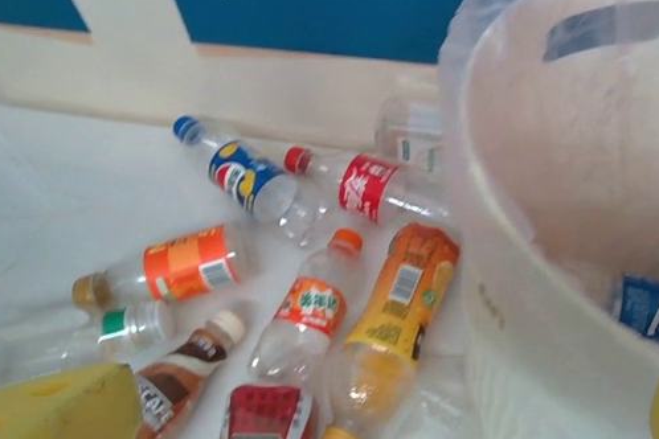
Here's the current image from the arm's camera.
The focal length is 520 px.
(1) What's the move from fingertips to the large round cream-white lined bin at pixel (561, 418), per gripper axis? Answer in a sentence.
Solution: The large round cream-white lined bin at pixel (561, 418) is 74mm right, 111mm down and 91mm forward.
